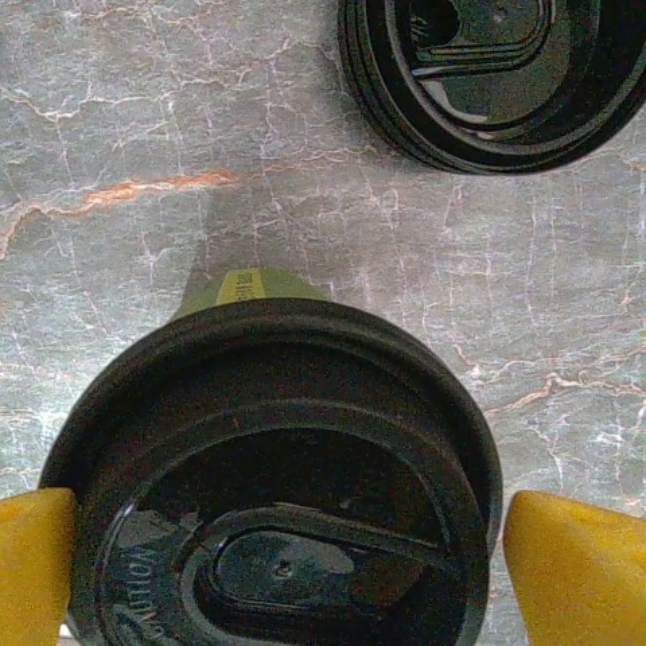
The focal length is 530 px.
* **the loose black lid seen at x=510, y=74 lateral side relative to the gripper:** right
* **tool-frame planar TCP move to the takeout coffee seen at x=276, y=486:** 0.3 cm to the left, then 1.2 cm up
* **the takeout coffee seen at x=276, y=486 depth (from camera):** 8.4 cm
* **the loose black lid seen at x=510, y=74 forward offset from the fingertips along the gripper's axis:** 10.6 cm
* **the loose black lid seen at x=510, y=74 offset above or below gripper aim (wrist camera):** 7.0 cm up
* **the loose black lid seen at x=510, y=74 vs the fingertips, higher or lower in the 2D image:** higher
